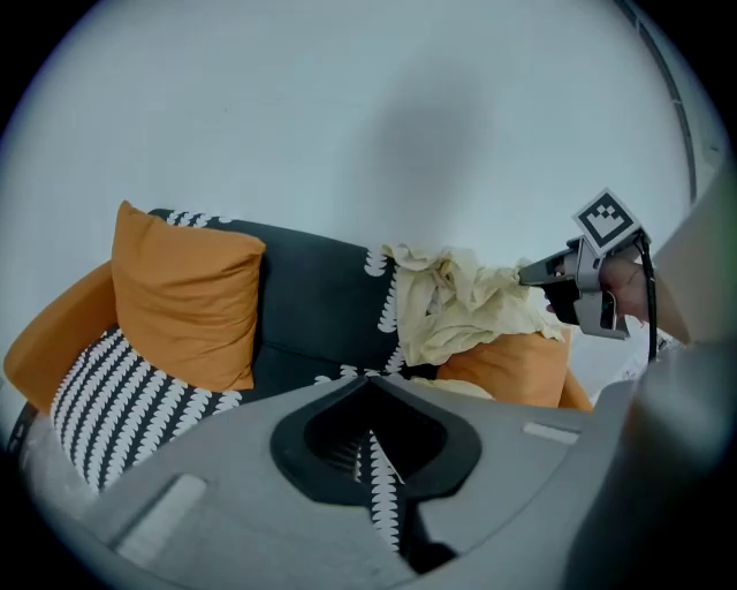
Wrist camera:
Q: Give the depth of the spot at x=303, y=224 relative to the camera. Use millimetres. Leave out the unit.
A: 383
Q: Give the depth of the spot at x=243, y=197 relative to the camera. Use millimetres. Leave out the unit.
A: 338
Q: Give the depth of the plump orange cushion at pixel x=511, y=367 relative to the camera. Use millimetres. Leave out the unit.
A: 295
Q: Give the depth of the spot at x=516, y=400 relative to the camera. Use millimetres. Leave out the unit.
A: 279
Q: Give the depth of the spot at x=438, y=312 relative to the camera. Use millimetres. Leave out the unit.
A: 362
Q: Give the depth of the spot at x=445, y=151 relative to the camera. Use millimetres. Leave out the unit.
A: 286
